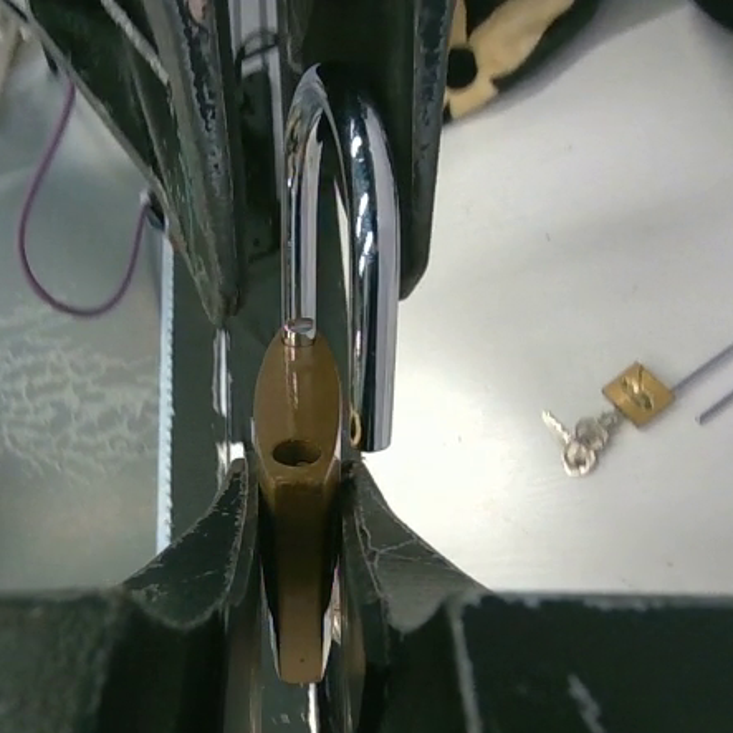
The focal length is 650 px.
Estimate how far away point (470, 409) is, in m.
0.42
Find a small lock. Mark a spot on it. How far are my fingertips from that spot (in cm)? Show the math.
Where the fingertips would meet: at (306, 472), depth ≈ 14.9 cm
Small lock: at (636, 389), depth ≈ 36.9 cm
Forward = object depth − fingertip depth = 36.9 − 14.9 = 22.0 cm
Right of the fingertips ≈ 18.7 cm
Down from the fingertips ≈ -2.2 cm
Straight-line distance = √(forward² + right² + down²) = √(22.0² + 18.7² + (-2.2)²) = 29.0 cm
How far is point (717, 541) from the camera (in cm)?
34.1
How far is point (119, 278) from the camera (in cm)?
60.2
